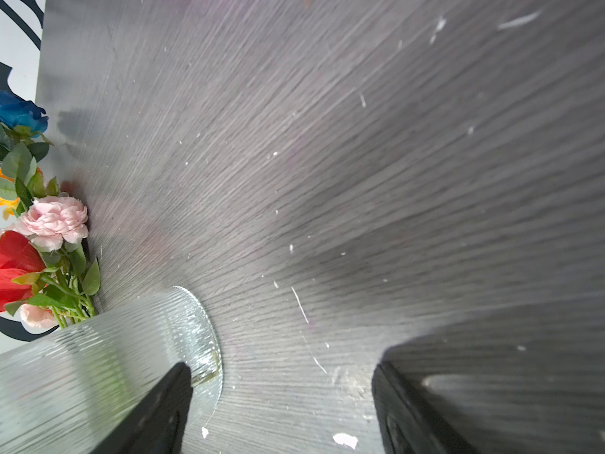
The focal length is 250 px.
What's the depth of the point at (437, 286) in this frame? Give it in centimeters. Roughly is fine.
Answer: Roughly 8 centimeters.
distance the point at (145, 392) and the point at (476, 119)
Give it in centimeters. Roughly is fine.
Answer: 18 centimeters or so.
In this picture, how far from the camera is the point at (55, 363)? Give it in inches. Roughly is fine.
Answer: Close to 5 inches.
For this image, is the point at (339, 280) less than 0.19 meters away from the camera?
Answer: Yes
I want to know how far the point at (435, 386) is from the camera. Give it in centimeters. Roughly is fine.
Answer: Roughly 9 centimeters from the viewpoint.
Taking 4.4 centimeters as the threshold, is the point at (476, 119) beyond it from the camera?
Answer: Yes
